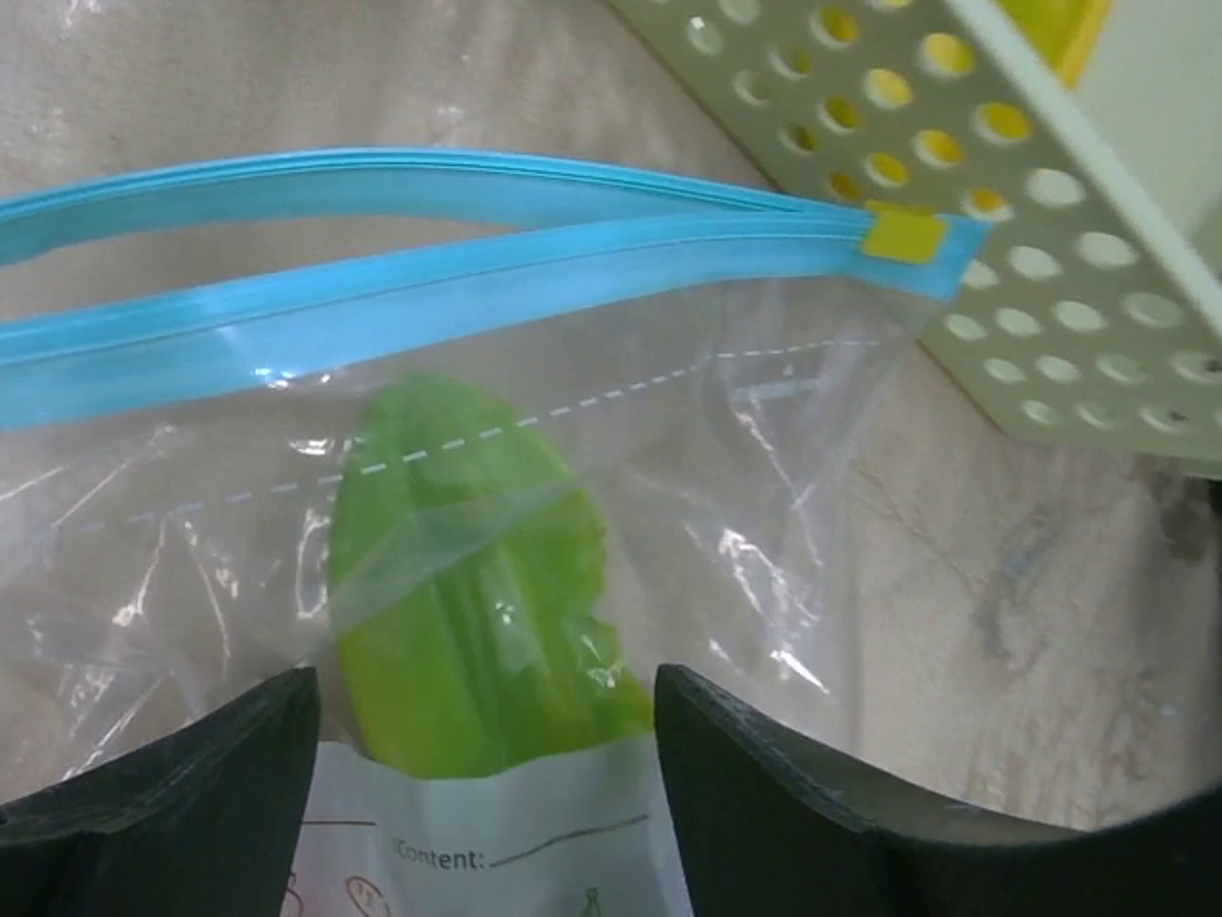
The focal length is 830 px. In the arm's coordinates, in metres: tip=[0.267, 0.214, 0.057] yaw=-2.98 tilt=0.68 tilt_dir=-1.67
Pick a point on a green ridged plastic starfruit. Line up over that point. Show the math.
Green ridged plastic starfruit: at (493, 682)
Going straight down, the gripper lands at: (480, 673)
Offset right in the picture ≈ 0.001 m
Offset up in the picture ≈ 0.000 m
Picture right, in the arm's axes = (cos(yaw), sin(yaw)) = (cos(-2.98), sin(-2.98)) = (-0.987, -0.161)
Picture up, in the arm's axes = (-sin(yaw), cos(yaw)) = (0.161, -0.987)
Move = offset right × picture right + offset up × picture up = 0.001 × (-0.987, -0.161) + 0.000 × (0.161, -0.987) = (-0.001, 0.000) m
Target = tip + move = (0.267, 0.214) + (-0.001, 0.000) = (0.266, 0.214) m
Length of the move = √((-0.001)² + 0.000²) = 0.001 m
Lined up to begin with (within 0.02 m)? 0.001 < 0.02, so yes
